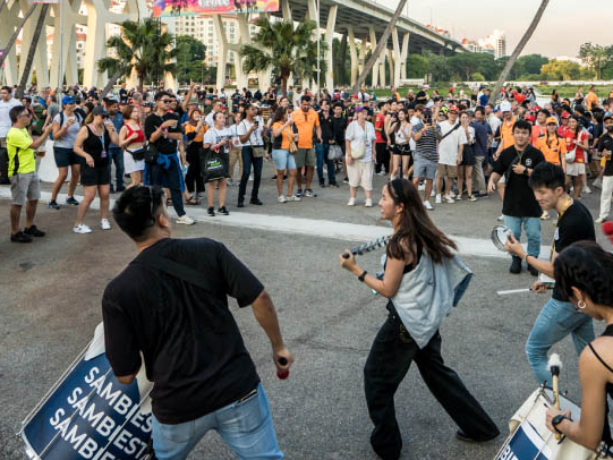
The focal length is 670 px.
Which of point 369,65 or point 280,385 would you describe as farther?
point 369,65

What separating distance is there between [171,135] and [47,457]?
7566mm

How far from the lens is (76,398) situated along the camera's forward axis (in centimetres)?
307

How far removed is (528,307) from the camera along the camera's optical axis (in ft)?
20.4

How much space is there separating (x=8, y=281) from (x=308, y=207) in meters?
5.26

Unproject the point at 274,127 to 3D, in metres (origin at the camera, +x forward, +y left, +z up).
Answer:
(12.08, 0.53, 1.83)

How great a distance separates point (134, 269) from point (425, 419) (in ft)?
7.44

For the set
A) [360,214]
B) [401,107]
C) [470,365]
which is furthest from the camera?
[401,107]

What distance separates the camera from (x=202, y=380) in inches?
110

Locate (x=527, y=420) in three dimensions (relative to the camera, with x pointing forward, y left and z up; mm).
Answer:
(2495, -845, -732)

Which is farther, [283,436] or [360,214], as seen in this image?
[360,214]

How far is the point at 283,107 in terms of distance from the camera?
12905mm

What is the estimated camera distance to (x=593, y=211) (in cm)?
1112

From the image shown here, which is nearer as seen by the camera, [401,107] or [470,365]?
[470,365]

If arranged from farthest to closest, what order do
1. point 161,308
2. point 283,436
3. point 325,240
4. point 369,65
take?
1. point 369,65
2. point 325,240
3. point 283,436
4. point 161,308

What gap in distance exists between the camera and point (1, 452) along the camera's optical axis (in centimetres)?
420

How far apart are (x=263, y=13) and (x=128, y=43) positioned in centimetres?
823

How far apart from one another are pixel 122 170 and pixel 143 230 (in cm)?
1102

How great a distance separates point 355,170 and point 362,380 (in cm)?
751

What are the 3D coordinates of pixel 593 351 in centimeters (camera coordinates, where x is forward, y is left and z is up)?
(216, -97, -41)

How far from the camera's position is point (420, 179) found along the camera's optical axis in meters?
12.3

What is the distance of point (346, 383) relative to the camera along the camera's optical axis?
4.82 m

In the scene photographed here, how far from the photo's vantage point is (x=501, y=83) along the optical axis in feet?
93.8
